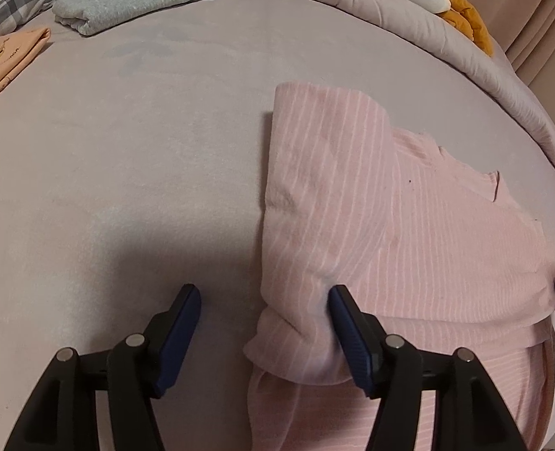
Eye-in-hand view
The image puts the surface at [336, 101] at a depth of 13.7cm.
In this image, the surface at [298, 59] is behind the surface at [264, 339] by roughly 11.2cm.
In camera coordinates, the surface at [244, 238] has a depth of 12.3cm.
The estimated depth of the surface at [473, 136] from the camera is 24.5cm.
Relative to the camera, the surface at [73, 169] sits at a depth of 11.4cm.
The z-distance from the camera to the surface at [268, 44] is 21.0cm.
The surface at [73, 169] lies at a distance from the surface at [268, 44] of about 20.8cm.
